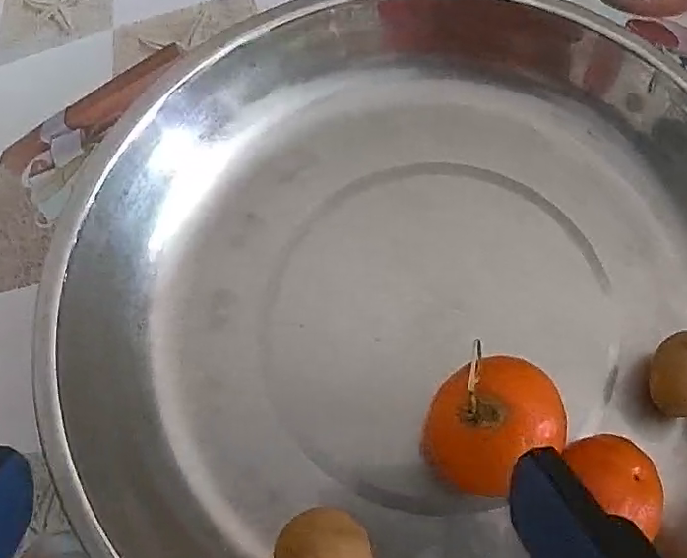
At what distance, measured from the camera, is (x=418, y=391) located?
177 mm

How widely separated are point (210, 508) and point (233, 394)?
36mm

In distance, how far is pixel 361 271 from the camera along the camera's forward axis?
0.634ft

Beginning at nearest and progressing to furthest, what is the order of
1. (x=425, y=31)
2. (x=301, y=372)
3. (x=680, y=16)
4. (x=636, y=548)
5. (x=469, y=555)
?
1. (x=636, y=548)
2. (x=469, y=555)
3. (x=301, y=372)
4. (x=425, y=31)
5. (x=680, y=16)

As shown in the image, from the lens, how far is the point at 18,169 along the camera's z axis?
0.723ft

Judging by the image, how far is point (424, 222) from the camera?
19.8 cm

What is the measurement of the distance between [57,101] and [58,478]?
0.548ft

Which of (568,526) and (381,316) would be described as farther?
(381,316)

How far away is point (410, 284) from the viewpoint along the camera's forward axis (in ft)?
0.624

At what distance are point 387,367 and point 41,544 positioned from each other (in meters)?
0.125

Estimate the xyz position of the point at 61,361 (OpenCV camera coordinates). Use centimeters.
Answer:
(-7.9, 2.3, 15.5)

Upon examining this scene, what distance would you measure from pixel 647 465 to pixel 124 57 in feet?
0.811

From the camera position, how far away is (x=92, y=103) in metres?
0.230

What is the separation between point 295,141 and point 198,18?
0.086 meters

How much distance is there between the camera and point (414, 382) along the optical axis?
17.8cm

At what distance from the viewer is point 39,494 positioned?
0.558 ft

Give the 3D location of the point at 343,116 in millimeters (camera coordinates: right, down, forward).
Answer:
(1, -58, 212)

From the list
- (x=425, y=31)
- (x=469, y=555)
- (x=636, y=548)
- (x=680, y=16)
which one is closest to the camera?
(x=636, y=548)

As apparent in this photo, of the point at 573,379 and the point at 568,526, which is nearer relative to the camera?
the point at 568,526

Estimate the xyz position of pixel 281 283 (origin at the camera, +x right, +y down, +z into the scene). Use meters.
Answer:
(-0.020, 0.002, 0.193)

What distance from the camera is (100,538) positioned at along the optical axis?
0.439 ft

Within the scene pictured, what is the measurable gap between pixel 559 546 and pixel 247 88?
0.562 ft
